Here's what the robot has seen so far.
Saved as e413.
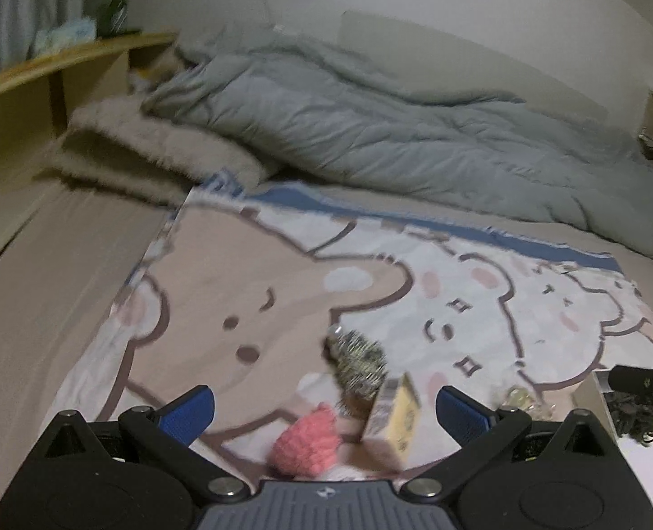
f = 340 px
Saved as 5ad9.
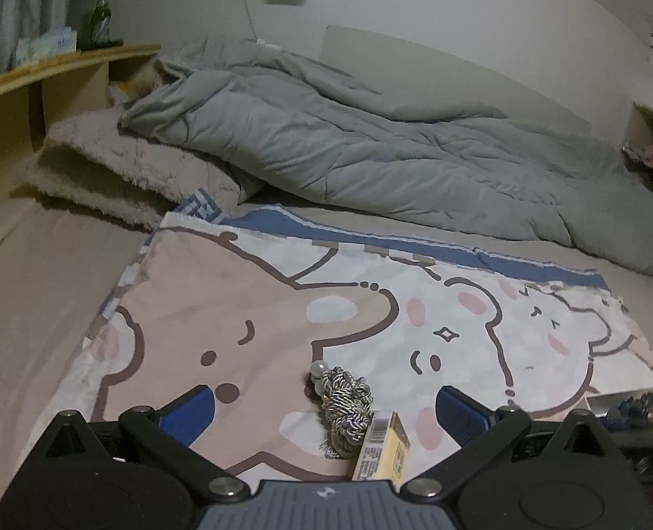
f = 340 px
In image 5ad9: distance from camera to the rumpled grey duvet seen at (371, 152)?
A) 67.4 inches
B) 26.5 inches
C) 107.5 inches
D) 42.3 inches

B

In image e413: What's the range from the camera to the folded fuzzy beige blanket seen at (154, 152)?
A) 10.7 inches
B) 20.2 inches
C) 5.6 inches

B

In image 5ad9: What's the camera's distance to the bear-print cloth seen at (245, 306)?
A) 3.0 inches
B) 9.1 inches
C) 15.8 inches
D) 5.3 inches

C

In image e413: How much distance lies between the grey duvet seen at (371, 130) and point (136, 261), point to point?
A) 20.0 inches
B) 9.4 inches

A

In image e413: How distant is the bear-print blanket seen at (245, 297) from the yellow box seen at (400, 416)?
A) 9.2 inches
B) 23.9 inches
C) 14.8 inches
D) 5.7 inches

A

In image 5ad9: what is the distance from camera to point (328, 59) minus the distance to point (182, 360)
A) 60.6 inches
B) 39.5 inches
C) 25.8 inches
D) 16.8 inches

C

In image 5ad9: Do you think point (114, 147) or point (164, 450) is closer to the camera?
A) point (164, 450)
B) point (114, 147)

A

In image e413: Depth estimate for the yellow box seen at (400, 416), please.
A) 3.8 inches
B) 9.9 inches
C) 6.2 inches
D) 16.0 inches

B

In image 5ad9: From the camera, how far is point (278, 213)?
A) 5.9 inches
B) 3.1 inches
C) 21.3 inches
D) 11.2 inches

C

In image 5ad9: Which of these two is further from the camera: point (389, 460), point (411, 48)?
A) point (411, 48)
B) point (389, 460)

A

